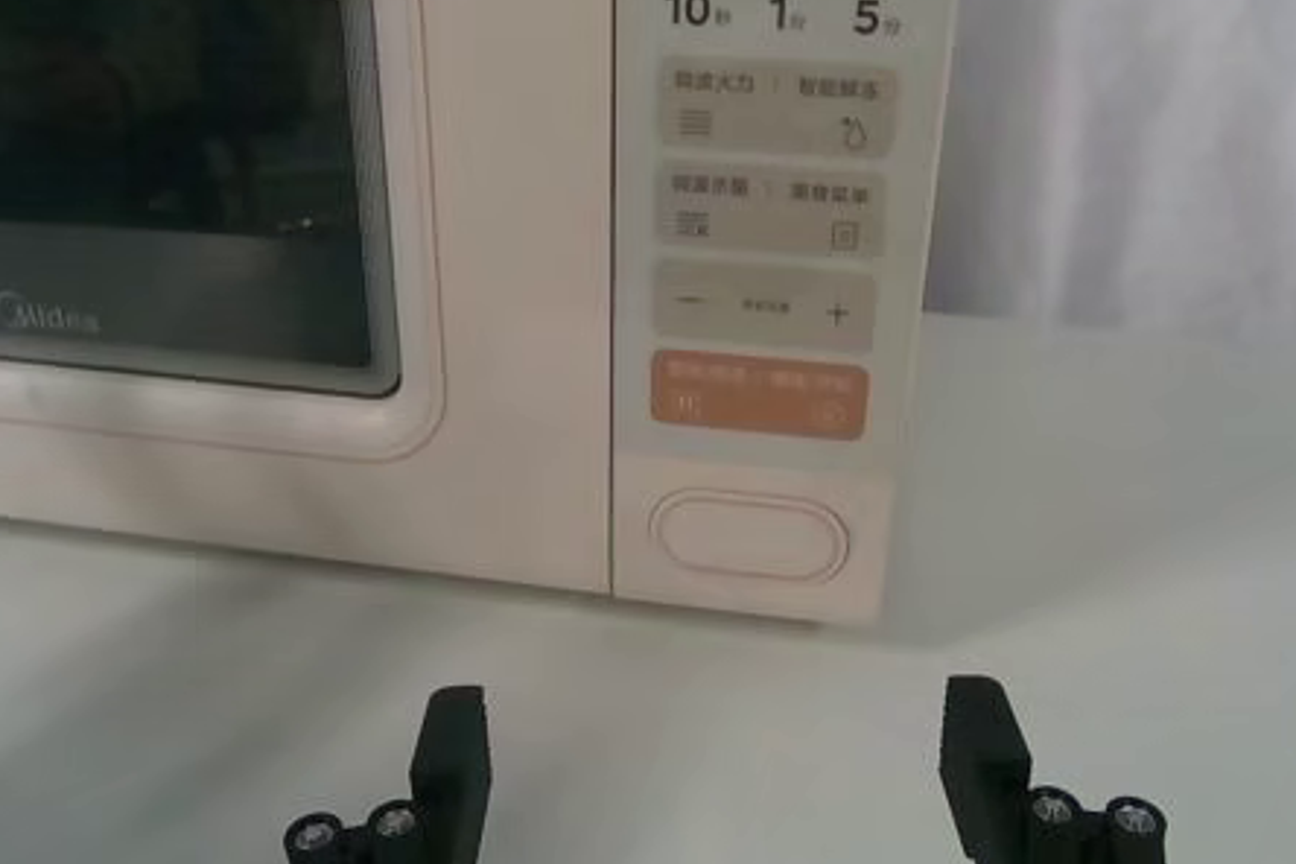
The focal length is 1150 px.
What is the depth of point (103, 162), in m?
0.322
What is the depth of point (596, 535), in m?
0.340
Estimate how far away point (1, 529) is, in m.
0.394
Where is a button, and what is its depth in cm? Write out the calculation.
Location: (754, 538)
Edges: (651, 527), (849, 544)
Apparent span = √((849 - 651)² + (544 - 527)²) = 199 px
Physical span ≈ 5.7 cm
Distance = focal length · physical span / apparent span = 1150 · 5.7 / 199 = 32.9 cm
